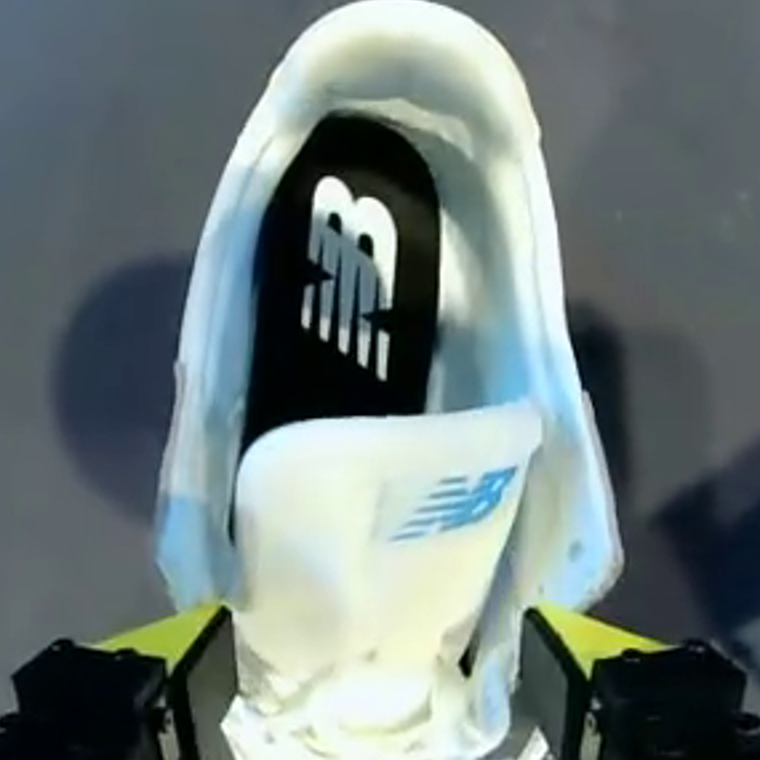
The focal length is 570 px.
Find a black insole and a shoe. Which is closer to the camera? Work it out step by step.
Black insole: at (348, 246), depth ≈ 15.9 cm
Shoe: at (382, 462), depth ≈ 10.2 cm
Comparison: 10.2 < 15.9
Closer: shoe
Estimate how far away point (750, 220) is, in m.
0.215
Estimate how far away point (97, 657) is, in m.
0.077
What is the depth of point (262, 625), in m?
0.118
